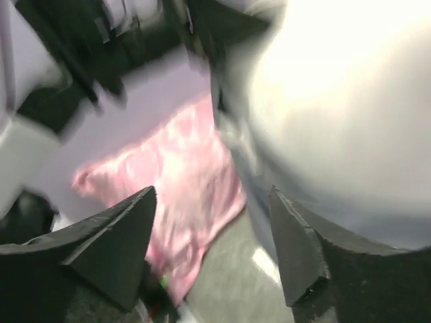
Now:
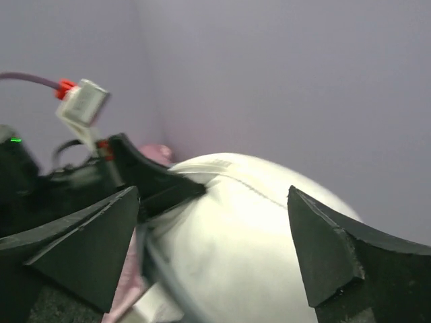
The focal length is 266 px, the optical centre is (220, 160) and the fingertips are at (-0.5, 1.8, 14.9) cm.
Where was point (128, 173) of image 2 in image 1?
[199, 17]
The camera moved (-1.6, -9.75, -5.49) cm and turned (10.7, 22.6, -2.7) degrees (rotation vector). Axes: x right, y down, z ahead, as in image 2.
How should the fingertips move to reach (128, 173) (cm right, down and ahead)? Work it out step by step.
Match in image 1: (199, 17)
Lens distortion: small
Without the rotation = (199, 17) rotated by (-10.7, -22.6, 2.7) degrees = (97, 61)
Parallax in y = 61 − 173 = -112 px
Pixels from centre = 61 − 160 = -99 px
Depth = (focal length × move down − pixels from centre × move ahead) ÷ parallax = (266 × (-9.75) − (-99) × (-5.49)) ÷ (-112) = (-2593.5 − 543.51) ÷ (-112) = -3137.01 ÷ (-112) = 28.0 cm
Right of the camera ≈ -9.8 cm
Down from the camera ≈ 1.5 cm
Offset = (right, down, depth) − fingertips = (-9.8, 1.5, 28.0) − (-0.5, 1.8, 14.9) = (-9.3, -0.3, 13.1) cm
Would closing now pinch that exact spot? no
